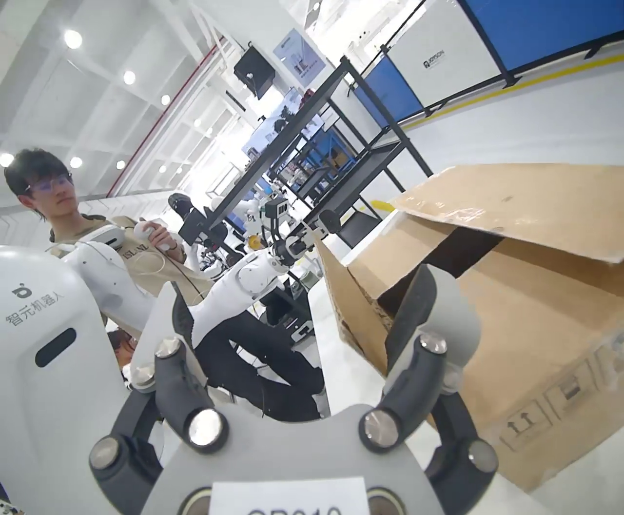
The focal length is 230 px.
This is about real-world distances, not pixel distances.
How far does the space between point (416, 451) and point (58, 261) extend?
595mm

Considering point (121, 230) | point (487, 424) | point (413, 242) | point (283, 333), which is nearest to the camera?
point (487, 424)

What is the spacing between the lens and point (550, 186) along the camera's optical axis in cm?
19.6

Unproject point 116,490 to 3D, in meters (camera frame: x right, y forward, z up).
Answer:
(-0.047, 0.051, -0.058)

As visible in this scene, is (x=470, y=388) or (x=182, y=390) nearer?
(x=182, y=390)

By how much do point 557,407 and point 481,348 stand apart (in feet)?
0.171

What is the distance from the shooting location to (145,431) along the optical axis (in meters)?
0.069

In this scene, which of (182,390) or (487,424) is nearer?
(182,390)

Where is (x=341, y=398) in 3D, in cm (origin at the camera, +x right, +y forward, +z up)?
(6.1, 43.1, -26.8)

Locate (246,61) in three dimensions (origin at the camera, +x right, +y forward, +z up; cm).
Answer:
(-88.1, 321.8, 274.9)

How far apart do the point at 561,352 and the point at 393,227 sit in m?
0.284

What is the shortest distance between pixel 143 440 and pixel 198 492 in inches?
1.32

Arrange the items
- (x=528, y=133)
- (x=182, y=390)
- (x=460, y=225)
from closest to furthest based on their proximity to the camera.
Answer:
(x=182, y=390), (x=460, y=225), (x=528, y=133)

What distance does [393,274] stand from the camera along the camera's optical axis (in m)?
0.308

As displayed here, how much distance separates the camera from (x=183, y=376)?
0.070m

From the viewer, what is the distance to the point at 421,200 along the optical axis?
335 millimetres

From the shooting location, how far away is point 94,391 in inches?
12.89

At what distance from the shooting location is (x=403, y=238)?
0.348m

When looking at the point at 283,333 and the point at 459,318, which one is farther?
the point at 283,333

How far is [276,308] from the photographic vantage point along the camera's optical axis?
150.8 cm

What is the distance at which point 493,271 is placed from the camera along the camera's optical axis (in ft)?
0.666

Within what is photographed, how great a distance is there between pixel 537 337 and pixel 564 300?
3.1cm

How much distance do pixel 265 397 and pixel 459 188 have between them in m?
0.996
